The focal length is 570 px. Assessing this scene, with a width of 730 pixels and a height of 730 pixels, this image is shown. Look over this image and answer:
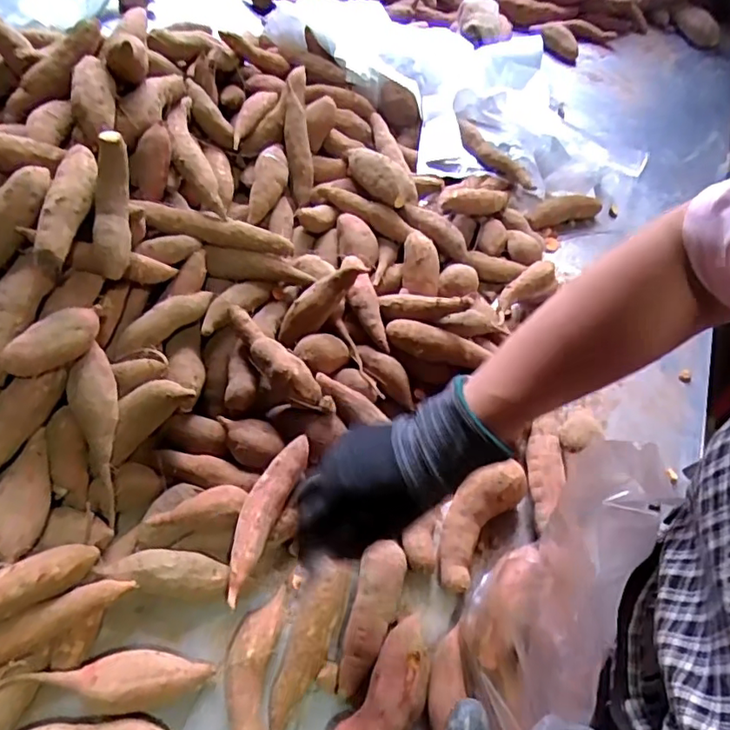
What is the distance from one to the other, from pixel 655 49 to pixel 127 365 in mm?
1082

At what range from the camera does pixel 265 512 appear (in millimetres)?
472

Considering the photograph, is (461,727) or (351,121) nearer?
(461,727)

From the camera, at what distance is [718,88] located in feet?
3.240

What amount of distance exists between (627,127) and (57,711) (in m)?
1.035

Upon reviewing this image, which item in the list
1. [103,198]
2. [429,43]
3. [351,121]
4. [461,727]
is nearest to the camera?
[461,727]

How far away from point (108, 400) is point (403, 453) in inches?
9.76

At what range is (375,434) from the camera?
416 millimetres

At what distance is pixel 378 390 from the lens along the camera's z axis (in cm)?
57.4

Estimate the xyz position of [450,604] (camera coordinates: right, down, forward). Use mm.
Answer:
(73, 205, 490)

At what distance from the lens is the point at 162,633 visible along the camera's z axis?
1.540 feet

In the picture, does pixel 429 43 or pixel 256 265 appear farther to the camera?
pixel 429 43

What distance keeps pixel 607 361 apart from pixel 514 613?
18.6cm

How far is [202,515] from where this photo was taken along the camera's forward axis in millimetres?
478

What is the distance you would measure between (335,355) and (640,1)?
97.2 centimetres

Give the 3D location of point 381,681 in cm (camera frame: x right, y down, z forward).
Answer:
(1.3, 23.4, 42.3)

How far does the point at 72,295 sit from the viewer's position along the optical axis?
1.624ft

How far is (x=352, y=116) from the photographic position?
75.5cm

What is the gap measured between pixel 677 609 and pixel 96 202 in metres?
0.501

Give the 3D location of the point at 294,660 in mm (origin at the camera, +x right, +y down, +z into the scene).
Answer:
(-54, 225, 436)

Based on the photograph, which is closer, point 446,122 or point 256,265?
point 256,265

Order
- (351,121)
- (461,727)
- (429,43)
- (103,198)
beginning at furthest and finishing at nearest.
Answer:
1. (429,43)
2. (351,121)
3. (103,198)
4. (461,727)

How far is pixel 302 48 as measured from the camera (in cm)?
80.5
